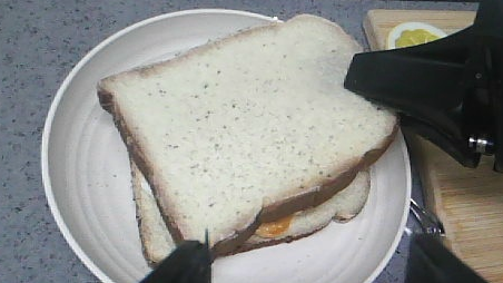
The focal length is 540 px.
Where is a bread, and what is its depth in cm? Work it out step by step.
Location: (244, 130)
Endpoints: (146, 176), (346, 69)
Apparent size = √((346 - 146)² + (176 - 69)²) = 227 px
True size ≈ 12.5 cm
Distance from the camera = focal length × true size / apparent size = 540 × 12.5 / 227 = 29.7 cm
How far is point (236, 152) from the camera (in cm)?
26.7
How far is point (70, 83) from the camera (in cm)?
28.7
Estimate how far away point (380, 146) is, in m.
0.291
